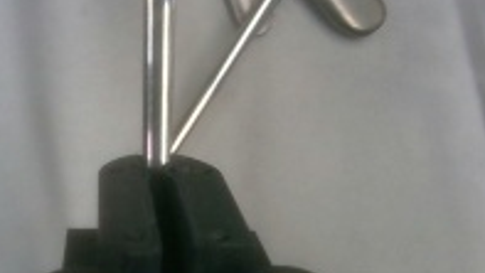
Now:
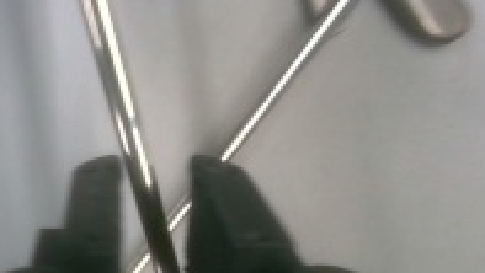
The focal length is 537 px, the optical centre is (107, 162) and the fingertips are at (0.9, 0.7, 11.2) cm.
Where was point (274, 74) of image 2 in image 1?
[208, 75]
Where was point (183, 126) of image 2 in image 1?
[125, 132]
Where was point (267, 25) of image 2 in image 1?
[197, 30]
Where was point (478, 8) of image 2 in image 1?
[393, 0]
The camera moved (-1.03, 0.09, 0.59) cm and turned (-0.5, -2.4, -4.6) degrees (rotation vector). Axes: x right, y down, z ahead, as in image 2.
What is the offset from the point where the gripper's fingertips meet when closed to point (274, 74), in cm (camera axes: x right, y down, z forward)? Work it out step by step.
Same point in image 1: (208, 75)
Lens distortion: small
With the camera's turn undone = (208, 75) rotated by (0.5, 2.4, 4.6) degrees = (239, 79)
Shift in x = 239 - 274 = -35 px
Pixels from centre = 239 - 107 = 132 px
Depth = (focal length · move right - pixels from centre · move ahead) / shift = (537 · (-1.03) - 132 · 0.59) / (-35) = (-553.11 - 77.88) / (-35) = -630.99 / (-35) = 18.0 cm
Right of the camera = (x - centre x) · depth / focal length = (274 - 107) · 18.0 / 537 = 5.6 cm
Down from the camera = (y - centre y) · depth / focal length = (74 - 162) · 18.0 / 537 = -2.9 cm
From the fingertips = (right, down, depth) - fingertips = (5.6, -2.9, 18.0) - (0.9, 0.7, 11.2) = (4.7, -3.6, 6.8) cm
Between the fingers? no
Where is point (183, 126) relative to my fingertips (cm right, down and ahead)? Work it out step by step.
Same point in image 1: (125, 132)
Lens distortion: small
With the camera's turn undone = (125, 132) rotated by (0.5, 2.4, 4.6) degrees = (150, 130)
Shift in x = 150 - 183 = -33 px
Pixels from centre = 150 - 107 = 43 px
Depth = (focal length · move right - pixels from centre · move ahead) / shift = (537 · (-1.03) - 43 · 0.59) / (-33) = (-553.11 - 25.37) / (-33) = -578.48 / (-33) = 17.5 cm
Right of the camera = (x - centre x) · depth / focal length = (183 - 107) · 17.5 / 537 = 2.5 cm
Down from the camera = (y - centre y) · depth / focal length = (126 - 162) · 17.5 / 537 = -1.2 cm
From the fingertips = (right, down, depth) - fingertips = (2.5, -1.2, 17.5) - (0.9, 0.7, 11.2) = (1.6, -1.9, 6.3) cm
Between the fingers? no
